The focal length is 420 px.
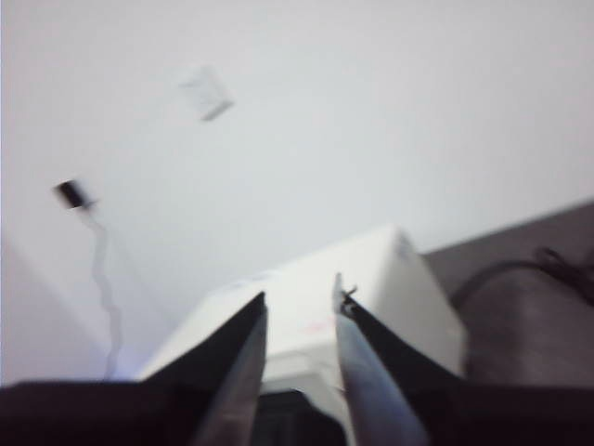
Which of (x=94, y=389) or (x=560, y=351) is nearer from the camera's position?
(x=94, y=389)

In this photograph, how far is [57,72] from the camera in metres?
0.93

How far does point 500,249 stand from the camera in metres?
0.73

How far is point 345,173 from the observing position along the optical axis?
2.746 feet

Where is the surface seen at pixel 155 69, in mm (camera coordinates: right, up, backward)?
(-300, 307, -848)

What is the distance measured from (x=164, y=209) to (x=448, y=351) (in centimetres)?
75.8

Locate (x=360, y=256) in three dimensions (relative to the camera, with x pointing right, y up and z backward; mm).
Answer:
(65, -41, -486)

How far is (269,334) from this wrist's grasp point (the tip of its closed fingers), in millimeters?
322

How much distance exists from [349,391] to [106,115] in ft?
3.24

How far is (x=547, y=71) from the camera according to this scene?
0.64m

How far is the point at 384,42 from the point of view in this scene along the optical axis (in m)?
0.69

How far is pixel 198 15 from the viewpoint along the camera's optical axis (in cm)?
77.1

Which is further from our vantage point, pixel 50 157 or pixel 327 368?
pixel 50 157

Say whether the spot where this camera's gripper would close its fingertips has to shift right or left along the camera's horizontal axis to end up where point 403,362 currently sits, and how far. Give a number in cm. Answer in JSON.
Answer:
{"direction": "right", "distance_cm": 2.1}

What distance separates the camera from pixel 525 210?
762mm

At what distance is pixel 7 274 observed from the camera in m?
1.19

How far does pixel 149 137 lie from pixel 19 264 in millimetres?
641

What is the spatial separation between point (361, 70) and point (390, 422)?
0.72 m

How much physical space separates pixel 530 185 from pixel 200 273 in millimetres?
787

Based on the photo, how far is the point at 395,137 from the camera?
2.523 ft

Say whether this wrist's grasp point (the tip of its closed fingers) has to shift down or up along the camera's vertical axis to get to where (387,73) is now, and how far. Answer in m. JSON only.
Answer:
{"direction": "up", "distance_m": 0.279}

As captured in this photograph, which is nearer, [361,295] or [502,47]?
[361,295]

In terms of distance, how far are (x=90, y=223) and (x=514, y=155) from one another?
1.04 metres

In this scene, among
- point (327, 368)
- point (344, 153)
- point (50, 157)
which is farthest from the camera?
point (50, 157)

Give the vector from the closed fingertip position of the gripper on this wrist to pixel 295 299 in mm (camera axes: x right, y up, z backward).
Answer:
(-10, -64, -345)

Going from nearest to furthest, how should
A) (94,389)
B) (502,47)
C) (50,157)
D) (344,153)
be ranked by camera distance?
(94,389), (502,47), (344,153), (50,157)

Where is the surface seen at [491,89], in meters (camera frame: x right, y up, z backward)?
(0.301, 0.213, -0.678)
